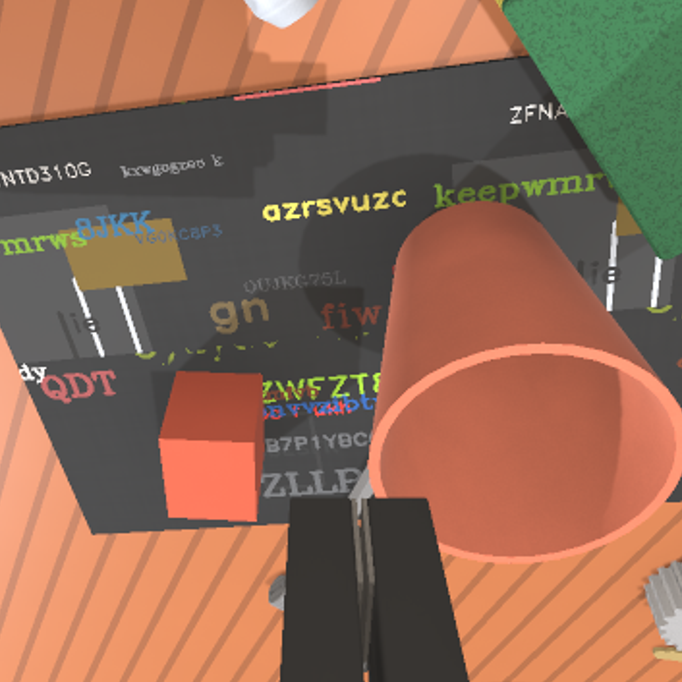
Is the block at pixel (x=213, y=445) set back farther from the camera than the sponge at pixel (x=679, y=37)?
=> Yep
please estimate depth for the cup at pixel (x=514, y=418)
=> Approx. 26.9 centimeters
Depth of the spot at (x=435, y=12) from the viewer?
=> Approx. 23.2 centimeters
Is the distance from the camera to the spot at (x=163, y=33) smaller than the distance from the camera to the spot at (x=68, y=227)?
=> Yep
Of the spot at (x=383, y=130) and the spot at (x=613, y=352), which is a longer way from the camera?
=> The spot at (x=383, y=130)
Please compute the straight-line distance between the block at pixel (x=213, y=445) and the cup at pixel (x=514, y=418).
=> Approx. 10.6 centimeters
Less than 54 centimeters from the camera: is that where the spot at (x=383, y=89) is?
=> Yep
